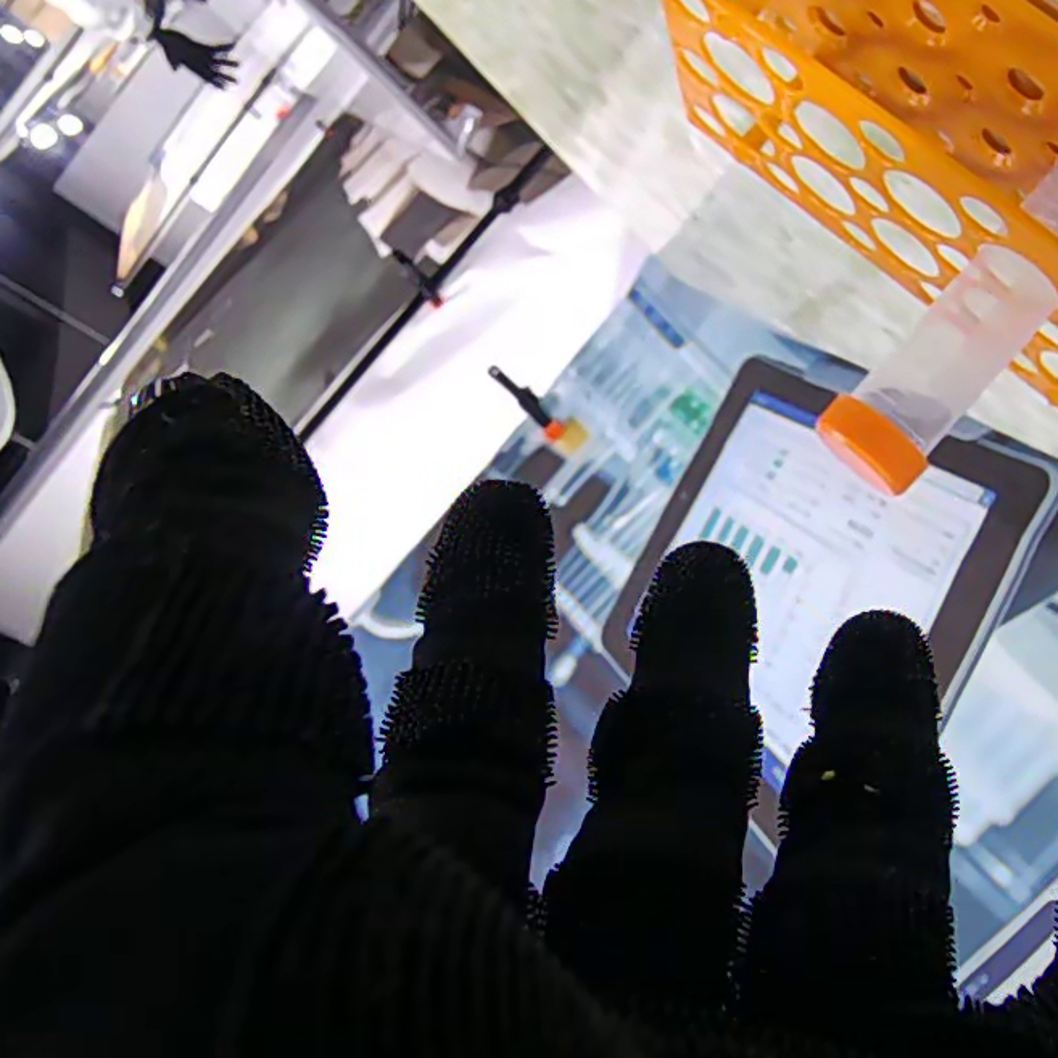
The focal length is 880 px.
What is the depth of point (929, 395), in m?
0.259
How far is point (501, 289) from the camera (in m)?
1.366
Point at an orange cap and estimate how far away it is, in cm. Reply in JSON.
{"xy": [872, 445], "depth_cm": 25.4}
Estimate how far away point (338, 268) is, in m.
1.829
